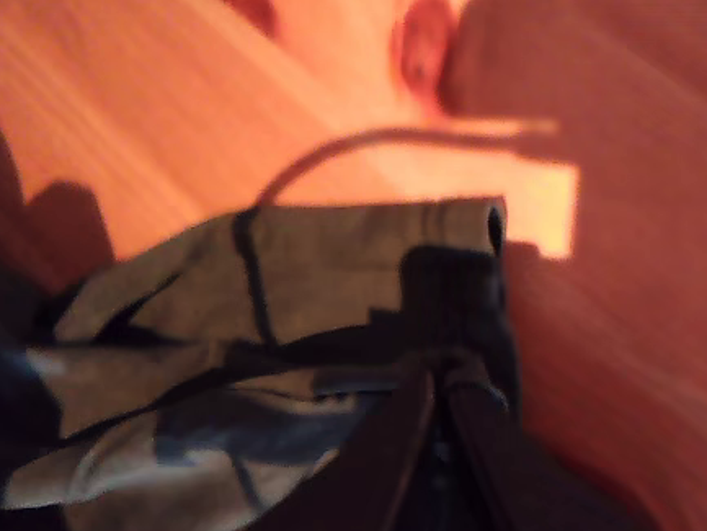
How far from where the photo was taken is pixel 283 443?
17.5cm

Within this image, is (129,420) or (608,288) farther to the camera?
(129,420)

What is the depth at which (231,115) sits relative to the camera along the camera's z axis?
0.646 ft

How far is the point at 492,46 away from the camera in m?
0.16

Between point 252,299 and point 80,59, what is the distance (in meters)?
0.09

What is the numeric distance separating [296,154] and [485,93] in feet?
0.17

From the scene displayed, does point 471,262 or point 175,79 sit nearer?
point 471,262

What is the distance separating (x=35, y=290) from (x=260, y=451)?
9.2 centimetres

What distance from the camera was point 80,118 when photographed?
0.728 ft

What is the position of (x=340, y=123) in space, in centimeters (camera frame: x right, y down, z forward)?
(-0.3, -3.5, 18.2)

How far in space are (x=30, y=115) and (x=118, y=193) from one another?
0.139 feet

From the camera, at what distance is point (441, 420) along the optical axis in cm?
12.0

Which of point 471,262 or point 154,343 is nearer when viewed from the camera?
point 471,262

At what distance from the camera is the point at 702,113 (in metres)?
0.14

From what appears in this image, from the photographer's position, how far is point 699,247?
143 mm

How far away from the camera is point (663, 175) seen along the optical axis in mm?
146

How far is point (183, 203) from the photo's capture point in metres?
0.20

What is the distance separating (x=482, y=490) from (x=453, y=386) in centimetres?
2.9

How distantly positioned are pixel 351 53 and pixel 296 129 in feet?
0.08

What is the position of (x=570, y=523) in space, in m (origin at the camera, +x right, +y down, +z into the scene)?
(0.024, 0.028, 0.081)

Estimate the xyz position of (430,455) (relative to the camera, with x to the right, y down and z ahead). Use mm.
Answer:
(12, 30, 117)
